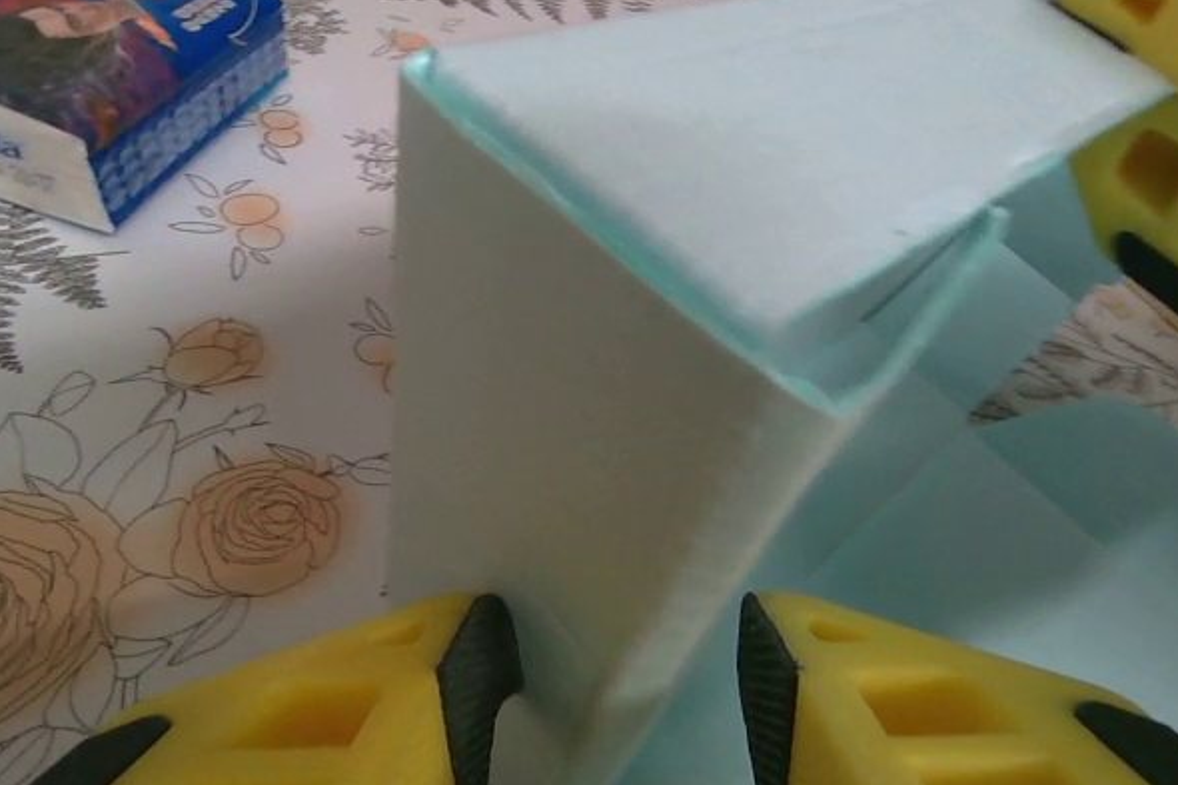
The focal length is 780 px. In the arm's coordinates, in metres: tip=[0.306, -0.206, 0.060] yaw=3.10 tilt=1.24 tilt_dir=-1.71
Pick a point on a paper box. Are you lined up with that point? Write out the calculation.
Paper box: pixel (619, 322)
Where the gripper would land if it went straight down: (620, 627)
Gap right in the picture ≈ -0.014 m
Gap up in the picture ≈ -0.001 m
Picture right, in the arm's axes = (cos(yaw), sin(yaw)) = (cos(3.10), sin(3.10)) = (-0.999, 0.042)
Picture up, in the arm's axes = (-sin(yaw), cos(yaw)) = (-0.042, -0.999)
Move = gap right · picture right + gap up · picture up = -0.014 · (-0.999, 0.042) + (-0.001) · (-0.042, -0.999) = (0.014, 0.000) m
New position = tip + move = (0.306, -0.206) + (0.014, 0.000) = (0.320, -0.206) m
Length of the move = √(0.014² + 0.000²) = 0.014 m
Lined up (within 0.02 m)? 0.014 < 0.02, so yes
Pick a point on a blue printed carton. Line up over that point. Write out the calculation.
Blue printed carton: pixel (100, 62)
Where the gripper would land if it went straight down: (620, 627)
Gap right in the picture ≈ -0.107 m
Gap up in the picture ≈ 0.114 m
Picture right, in the arm's axes = (cos(yaw), sin(yaw)) = (cos(3.10), sin(3.10)) = (-0.999, 0.042)
Picture up, in the arm's axes = (-sin(yaw), cos(yaw)) = (-0.042, -0.999)
Move = gap right · picture right + gap up · picture up = -0.107 · (-0.999, 0.042) + 0.114 · (-0.042, -0.999) = (0.102, -0.118) m
New position = tip + move = (0.306, -0.206) + (0.102, -0.118) = (0.408, -0.324) m
Length of the move = √(0.102² + (-0.118)²) = 0.156 m
Already lined up (within 0.02 m)? 0.156 ≥ 0.02, so no
